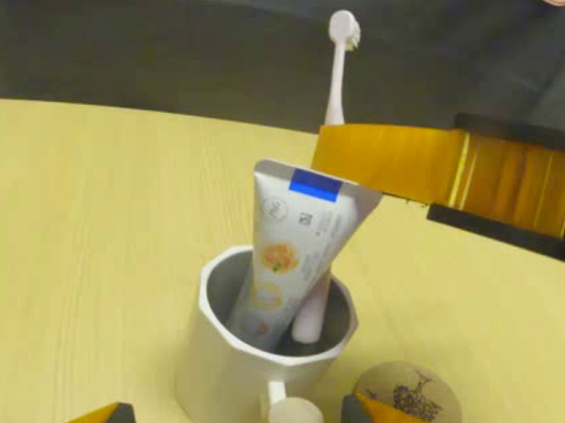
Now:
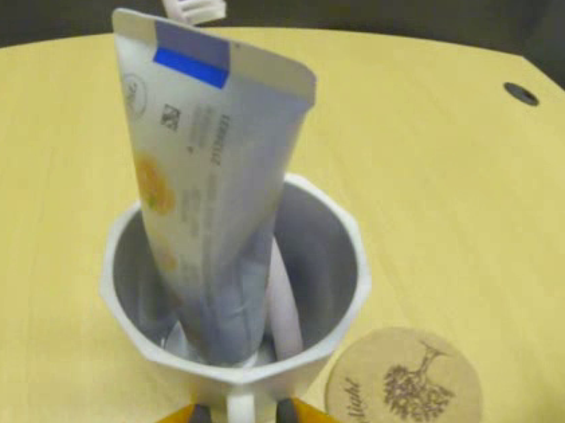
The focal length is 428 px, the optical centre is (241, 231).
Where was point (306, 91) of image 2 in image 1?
moved
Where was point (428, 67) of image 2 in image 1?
hidden
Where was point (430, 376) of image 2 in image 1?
[423, 394]
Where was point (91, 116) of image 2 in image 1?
[162, 180]
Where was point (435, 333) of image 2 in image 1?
[425, 367]
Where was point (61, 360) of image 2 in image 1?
[151, 362]
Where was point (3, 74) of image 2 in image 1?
[75, 127]
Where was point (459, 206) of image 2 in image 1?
[440, 283]
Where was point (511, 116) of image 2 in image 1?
hidden
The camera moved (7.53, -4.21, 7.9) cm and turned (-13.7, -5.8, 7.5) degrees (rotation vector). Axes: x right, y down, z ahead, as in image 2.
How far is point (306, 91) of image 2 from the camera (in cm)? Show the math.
In image 1: it moved, so can't triangulate
Depth by eye ≈ 6.9 cm
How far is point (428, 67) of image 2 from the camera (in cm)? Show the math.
In image 1: hidden, so can't triangulate
Depth by eye ≈ 46.1 cm
